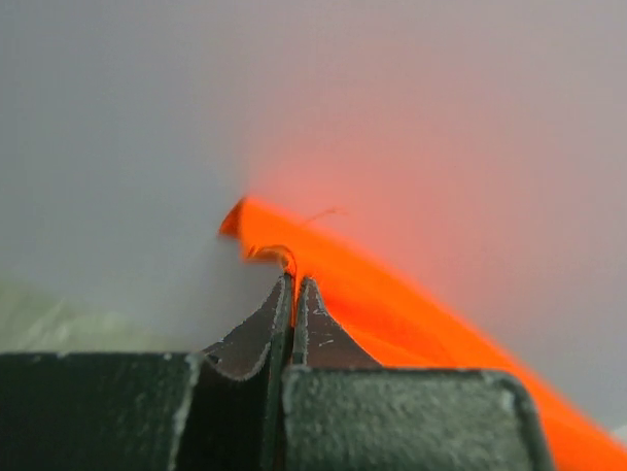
Q: Depth of the spot at column 150, row 126 from the viewer (inches)? Tell me briefly.
A: It's roughly 15.5 inches from the lens.
Q: Depth of the spot at column 538, row 356 from the viewer (inches)? Tell me briefly.
A: It's roughly 24.9 inches from the lens.
Q: Depth of the spot at column 323, row 187 from the viewer (inches)? Tell me briefly.
A: It's roughly 17.2 inches from the lens.
Q: Depth of the spot at column 235, row 126 from the viewer (inches)? Tell me briefly.
A: It's roughly 15.5 inches from the lens.
Q: Depth of the spot at column 58, row 85 from the viewer (inches)? Tell me briefly.
A: It's roughly 14.6 inches from the lens.
